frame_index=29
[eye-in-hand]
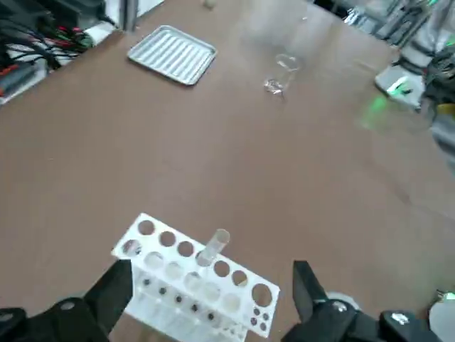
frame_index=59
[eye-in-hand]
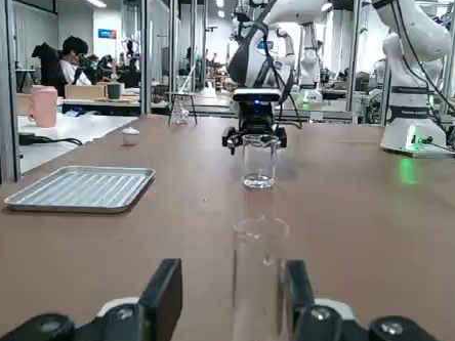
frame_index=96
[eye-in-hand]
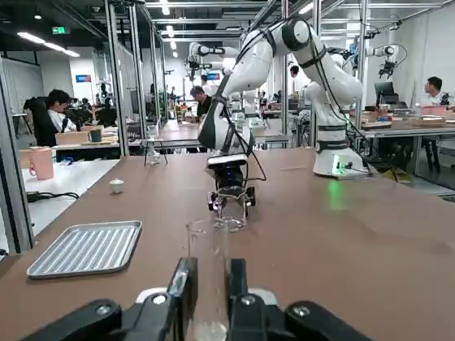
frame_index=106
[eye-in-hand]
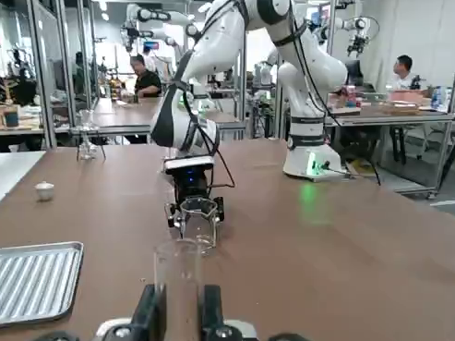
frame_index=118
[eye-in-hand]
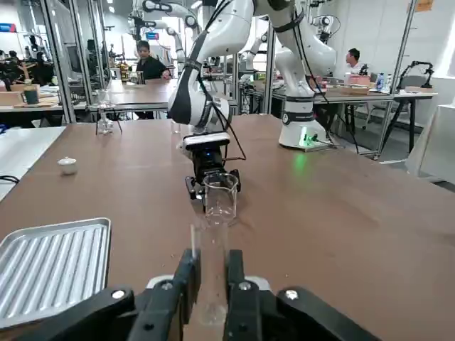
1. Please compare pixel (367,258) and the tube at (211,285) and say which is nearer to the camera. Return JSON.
{"result": "tube at (211,285)"}
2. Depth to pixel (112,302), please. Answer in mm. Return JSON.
{"result_mm": 99}
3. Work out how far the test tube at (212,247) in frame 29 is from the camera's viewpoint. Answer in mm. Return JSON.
{"result_mm": 339}
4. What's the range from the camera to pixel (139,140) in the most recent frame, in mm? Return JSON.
{"result_mm": 1220}
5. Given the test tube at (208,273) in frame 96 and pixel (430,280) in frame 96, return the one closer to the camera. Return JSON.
{"result": "test tube at (208,273) in frame 96"}
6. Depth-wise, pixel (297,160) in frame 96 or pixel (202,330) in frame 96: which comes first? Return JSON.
{"result": "pixel (202,330) in frame 96"}
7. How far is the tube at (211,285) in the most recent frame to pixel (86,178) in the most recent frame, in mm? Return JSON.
{"result_mm": 817}
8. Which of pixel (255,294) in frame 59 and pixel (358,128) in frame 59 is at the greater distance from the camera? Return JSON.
{"result": "pixel (358,128) in frame 59"}
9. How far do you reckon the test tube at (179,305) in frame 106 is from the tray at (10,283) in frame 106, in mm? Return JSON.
{"result_mm": 611}
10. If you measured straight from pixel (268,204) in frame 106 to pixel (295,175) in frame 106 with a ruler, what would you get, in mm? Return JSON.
{"result_mm": 306}
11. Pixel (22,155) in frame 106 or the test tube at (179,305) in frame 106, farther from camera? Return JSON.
{"result": "pixel (22,155) in frame 106"}
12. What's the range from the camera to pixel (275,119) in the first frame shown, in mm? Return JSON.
{"result_mm": 800}
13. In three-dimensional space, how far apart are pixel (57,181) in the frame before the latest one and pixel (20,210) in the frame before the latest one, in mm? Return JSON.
{"result_mm": 262}
